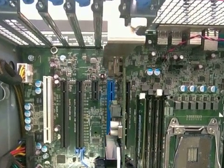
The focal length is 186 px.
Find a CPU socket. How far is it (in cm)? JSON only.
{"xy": [192, 154], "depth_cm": 25.7}
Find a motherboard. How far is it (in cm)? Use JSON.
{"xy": [80, 76], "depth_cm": 24.5}
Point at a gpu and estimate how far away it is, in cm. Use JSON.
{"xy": [113, 154], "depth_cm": 13.5}
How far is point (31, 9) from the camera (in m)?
0.137
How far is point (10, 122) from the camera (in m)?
0.223
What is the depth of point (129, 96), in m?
0.242
